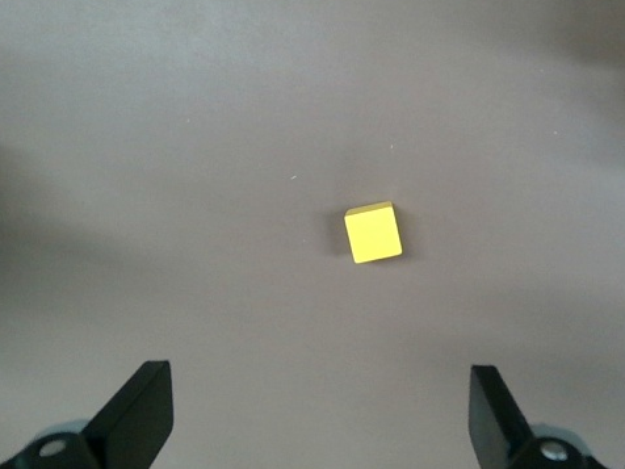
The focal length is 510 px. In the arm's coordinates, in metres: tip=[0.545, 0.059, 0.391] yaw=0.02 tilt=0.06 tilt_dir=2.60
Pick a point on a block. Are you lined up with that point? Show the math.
Block: at (373, 234)
Where the gripper would land: (363, 223)
Gap right in the picture ≈ 0.010 m
Gap up in the picture ≈ -0.011 m
Picture right, in the arm's axes = (cos(yaw), sin(yaw)) = (cos(0.02), sin(0.02)) = (1.000, 0.020)
Picture up, in the arm's axes = (-sin(yaw), cos(yaw)) = (-0.020, 1.000)
Move = gap right × picture right + gap up × picture up = 0.010 × (1.000, 0.020) + (-0.011) × (-0.020, 1.000) = (0.010, -0.011) m
Target = tip + move = (0.545, 0.059) + (0.010, -0.011) = (0.555, 0.048) m
Length of the move = √(0.010² + (-0.011)²) = 0.015 m
Lined up (within 0.02 m)? 0.015 < 0.02, so yes
